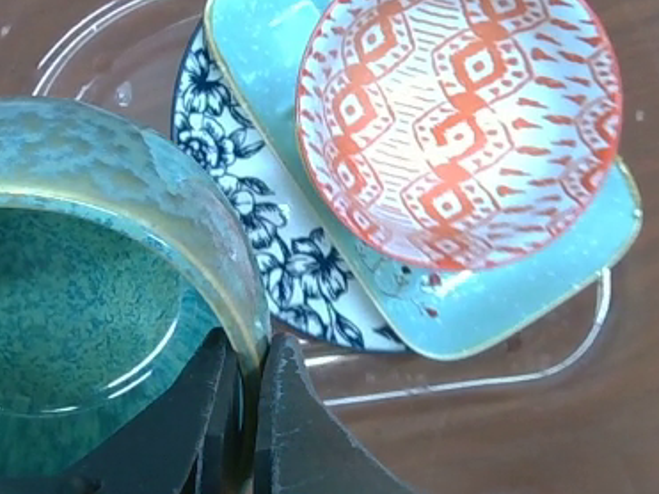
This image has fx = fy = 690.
| Euclidean the surface at (148,267)–the surface at (365,160) (mm) | 147 |
| nearest pick (the surface at (357,173), the surface at (272,308)) | surface at (357,173) |
| nearer of the surface at (569,31) and the surface at (34,377) | surface at (34,377) |
| the surface at (365,160) range from camera (mm) | 289 |
| which farther the surface at (192,208) vs the surface at (148,267) | surface at (148,267) |
